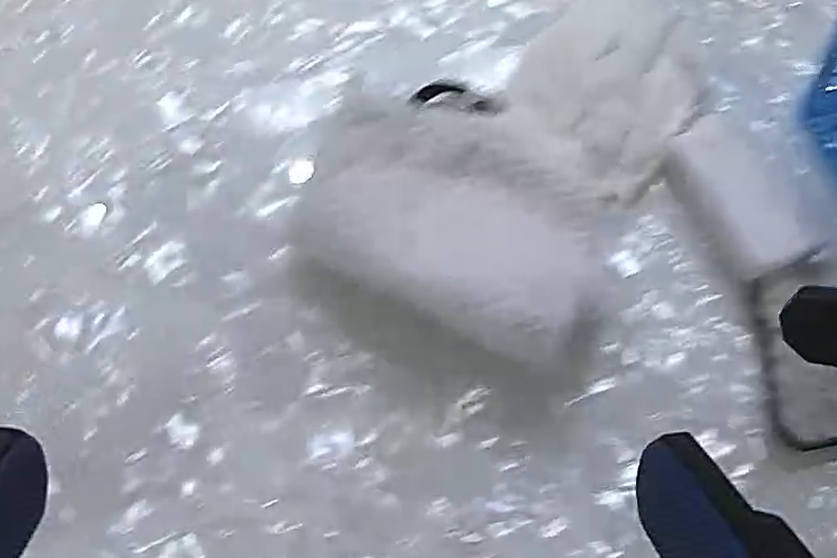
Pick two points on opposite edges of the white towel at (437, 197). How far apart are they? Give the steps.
Actual size ≈ 12.9 cm
Endpoints: (320, 139), (600, 279)
Size in pixels = sqrt((600 - 320)^2 + (279 - 139)^2) = 313 px
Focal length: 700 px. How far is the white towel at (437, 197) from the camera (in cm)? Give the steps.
Distance from the camera = focal length * actual size / size in pixels = 700 * 12.9 / 313 = 28.8 cm
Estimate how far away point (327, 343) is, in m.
0.283
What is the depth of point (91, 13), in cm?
39.6
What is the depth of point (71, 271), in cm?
30.0
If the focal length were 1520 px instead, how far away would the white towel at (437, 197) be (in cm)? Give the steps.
Distance from the camera = focal length * actual size / size in pixels = 1520 * 12.9 / 313 = 62.6 cm
